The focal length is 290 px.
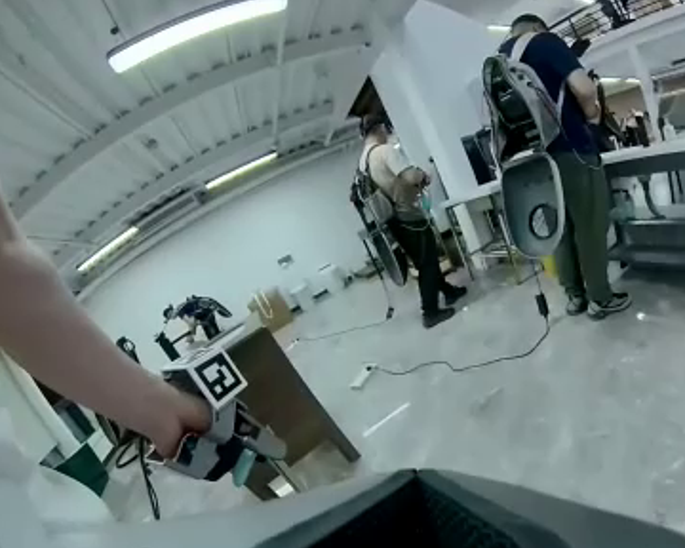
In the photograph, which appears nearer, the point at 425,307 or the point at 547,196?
the point at 547,196

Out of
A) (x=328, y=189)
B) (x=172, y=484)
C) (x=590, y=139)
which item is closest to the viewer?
(x=590, y=139)

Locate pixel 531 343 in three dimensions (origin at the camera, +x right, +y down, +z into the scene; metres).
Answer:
(0.950, 0.329, 1.219)

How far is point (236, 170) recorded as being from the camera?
4450 mm

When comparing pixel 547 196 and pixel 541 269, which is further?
pixel 541 269

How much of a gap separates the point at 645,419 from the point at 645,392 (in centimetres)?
12.9

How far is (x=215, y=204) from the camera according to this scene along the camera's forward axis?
15.729ft

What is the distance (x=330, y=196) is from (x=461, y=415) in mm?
4585

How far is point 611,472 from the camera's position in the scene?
452 millimetres

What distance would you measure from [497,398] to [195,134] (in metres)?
4.11

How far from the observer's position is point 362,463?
110.2 centimetres

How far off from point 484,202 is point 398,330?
1.26 meters

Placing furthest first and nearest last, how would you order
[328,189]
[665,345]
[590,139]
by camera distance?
[328,189] > [590,139] > [665,345]

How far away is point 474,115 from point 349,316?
3088 mm

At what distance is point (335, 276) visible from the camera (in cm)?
513.8

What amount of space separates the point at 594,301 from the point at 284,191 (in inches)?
186.81

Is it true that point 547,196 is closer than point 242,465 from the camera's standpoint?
No

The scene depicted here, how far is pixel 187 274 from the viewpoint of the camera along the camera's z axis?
4.75 meters

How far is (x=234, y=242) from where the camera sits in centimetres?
487.1

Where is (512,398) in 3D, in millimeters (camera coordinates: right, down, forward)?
(686, 501, 963)

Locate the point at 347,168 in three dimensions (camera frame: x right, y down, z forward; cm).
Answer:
(3.8, -186.2, 518.3)

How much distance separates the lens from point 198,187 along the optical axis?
4.50m

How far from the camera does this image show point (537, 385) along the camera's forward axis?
0.95m
